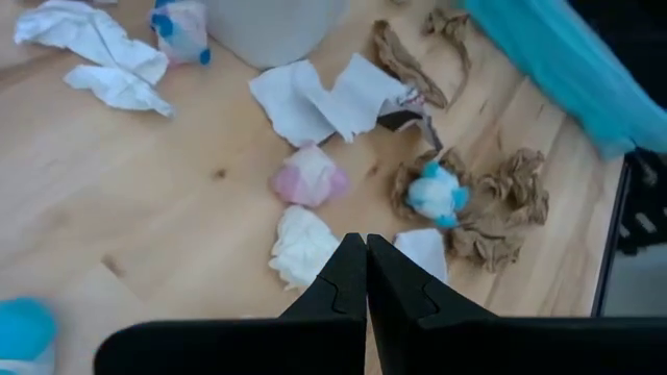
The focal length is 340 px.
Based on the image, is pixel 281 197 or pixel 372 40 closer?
pixel 281 197

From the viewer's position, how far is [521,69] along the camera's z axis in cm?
51.9

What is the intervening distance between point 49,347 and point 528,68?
628mm

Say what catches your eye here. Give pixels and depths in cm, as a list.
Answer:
- small pink wad (310, 180): 26.5 cm
- white crumpled tissue (304, 247): 25.3 cm

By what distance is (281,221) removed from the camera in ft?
0.874

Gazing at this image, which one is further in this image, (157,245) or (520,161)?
(520,161)

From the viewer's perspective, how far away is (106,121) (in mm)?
239

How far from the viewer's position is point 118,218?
0.734 feet

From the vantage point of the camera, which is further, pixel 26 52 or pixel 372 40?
pixel 372 40

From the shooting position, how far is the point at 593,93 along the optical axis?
503mm

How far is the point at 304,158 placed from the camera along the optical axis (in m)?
0.269

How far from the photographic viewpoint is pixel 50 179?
0.702ft

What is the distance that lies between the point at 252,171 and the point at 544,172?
15.62 inches

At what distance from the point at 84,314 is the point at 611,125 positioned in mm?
690

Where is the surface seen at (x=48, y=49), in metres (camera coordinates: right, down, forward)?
(-0.205, -0.101, 0.238)

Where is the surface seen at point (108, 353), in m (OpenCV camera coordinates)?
(-0.024, 0.017, 0.036)

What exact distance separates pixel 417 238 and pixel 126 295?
9.12 inches

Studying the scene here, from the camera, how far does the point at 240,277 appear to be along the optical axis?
0.245 m
